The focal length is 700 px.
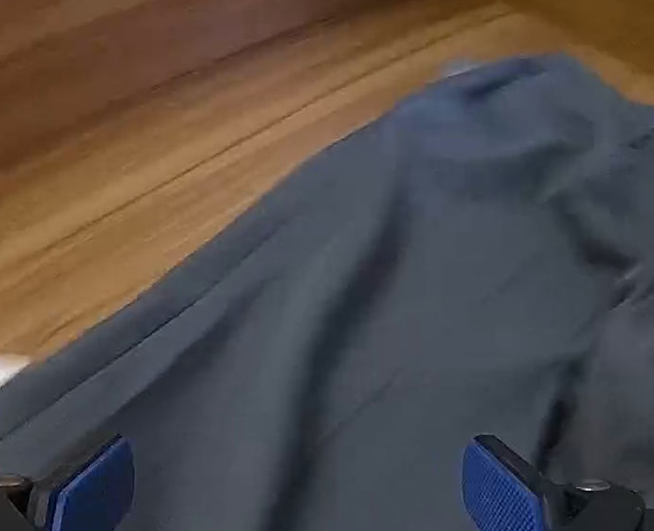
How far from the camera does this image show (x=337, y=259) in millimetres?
389

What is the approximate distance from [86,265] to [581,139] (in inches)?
14.10

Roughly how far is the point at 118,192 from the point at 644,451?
0.366 m

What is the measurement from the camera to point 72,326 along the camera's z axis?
1.240ft

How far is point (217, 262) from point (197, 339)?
61mm

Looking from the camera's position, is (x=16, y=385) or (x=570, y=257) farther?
(x=570, y=257)

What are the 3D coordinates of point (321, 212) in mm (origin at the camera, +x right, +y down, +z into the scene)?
(-3, -32, 424)

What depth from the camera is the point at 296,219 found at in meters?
0.421

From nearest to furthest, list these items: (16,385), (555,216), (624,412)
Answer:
(16,385), (624,412), (555,216)

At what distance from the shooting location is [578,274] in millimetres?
388

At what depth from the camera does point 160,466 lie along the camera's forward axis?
29.2 centimetres

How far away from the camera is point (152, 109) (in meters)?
0.538

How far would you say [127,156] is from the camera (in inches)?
19.38

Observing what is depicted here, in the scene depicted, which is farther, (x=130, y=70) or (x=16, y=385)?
(x=130, y=70)

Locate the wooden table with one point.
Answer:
(93,139)

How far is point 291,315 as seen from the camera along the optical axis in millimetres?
359

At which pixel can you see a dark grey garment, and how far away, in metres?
[468, 289], 0.378 metres

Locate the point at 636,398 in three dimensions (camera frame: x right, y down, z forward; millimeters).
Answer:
(167, 71, 348)

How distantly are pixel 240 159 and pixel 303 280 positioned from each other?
152 mm
